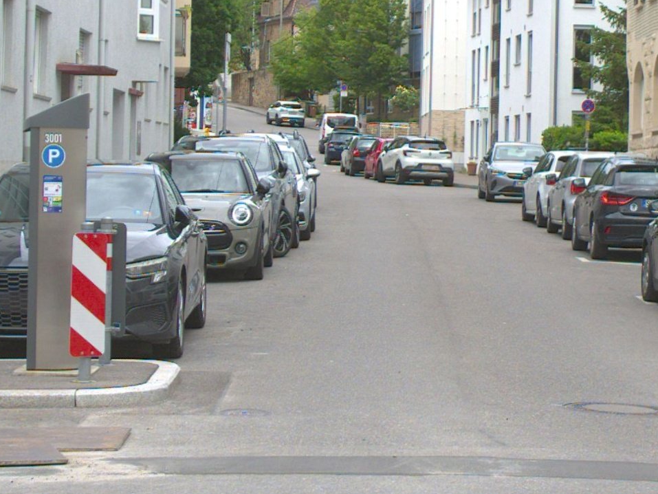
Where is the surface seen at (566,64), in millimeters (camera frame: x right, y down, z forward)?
(7820, -5969, 77576)

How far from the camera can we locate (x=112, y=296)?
1439 cm

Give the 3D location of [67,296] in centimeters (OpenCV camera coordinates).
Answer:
(-163, 31, 1468)

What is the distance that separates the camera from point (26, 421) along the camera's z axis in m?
13.6

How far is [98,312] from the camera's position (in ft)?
47.1

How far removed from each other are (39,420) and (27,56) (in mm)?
19879

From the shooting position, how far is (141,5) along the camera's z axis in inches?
1801

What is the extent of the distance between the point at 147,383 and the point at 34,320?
7.65ft

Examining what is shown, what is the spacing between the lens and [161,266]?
16.8 meters

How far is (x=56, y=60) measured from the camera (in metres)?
36.3

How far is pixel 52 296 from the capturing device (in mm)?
16214

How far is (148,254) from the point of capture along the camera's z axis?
14535mm

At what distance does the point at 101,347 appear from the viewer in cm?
1437

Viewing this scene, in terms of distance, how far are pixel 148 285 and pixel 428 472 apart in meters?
3.72

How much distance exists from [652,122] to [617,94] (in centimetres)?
1352

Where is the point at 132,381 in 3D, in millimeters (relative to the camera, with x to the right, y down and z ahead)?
(-1213, 824, 14561)

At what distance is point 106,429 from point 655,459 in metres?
3.36

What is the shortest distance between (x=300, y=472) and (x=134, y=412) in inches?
116
